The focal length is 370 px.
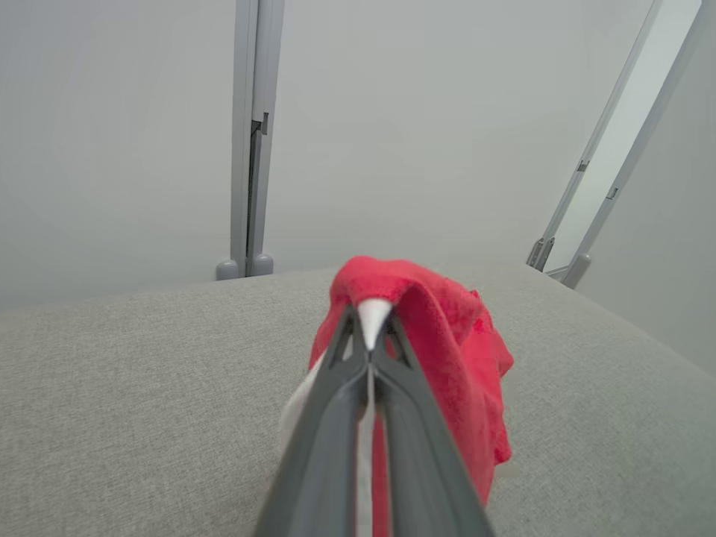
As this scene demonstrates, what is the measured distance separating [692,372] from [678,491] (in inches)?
9.60

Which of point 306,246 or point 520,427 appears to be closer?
point 520,427

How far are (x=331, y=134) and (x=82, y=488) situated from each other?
0.64 metres

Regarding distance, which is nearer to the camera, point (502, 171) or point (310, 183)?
point (310, 183)

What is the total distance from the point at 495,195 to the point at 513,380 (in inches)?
31.10

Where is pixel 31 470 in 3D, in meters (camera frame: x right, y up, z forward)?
(-0.181, -0.112, 0.197)

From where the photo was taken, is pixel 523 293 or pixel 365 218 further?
pixel 365 218

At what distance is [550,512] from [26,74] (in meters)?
0.70

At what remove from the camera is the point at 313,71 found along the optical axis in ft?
2.07

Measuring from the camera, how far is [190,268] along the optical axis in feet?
2.23

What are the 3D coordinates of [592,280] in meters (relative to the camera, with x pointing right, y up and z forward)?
(0.749, -0.036, 1.124)

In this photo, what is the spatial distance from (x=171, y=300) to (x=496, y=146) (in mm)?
847

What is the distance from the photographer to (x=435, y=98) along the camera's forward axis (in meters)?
0.77

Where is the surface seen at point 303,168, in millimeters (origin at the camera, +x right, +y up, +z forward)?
(-104, 190, 712)

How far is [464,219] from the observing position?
39.65 inches

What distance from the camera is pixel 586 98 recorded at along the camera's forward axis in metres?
1.00

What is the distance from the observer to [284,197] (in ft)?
2.37

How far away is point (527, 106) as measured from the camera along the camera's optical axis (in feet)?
2.98

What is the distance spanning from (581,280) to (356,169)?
86.5 cm

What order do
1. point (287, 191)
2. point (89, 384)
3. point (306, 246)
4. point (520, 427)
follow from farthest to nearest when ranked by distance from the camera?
1. point (306, 246)
2. point (287, 191)
3. point (520, 427)
4. point (89, 384)

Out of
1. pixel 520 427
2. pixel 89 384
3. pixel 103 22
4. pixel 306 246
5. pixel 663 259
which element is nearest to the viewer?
pixel 89 384

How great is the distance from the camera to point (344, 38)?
628 millimetres

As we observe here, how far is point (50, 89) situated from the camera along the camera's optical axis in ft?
1.53
